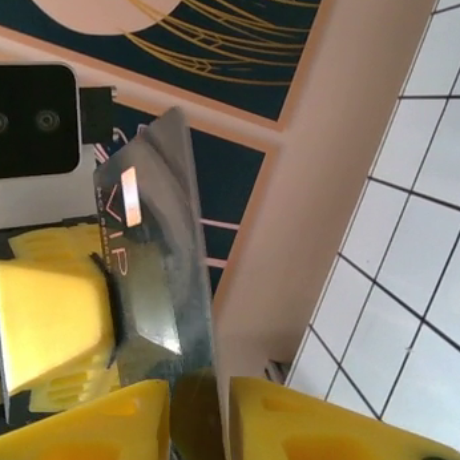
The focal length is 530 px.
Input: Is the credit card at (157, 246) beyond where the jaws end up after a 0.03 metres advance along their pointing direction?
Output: Nope
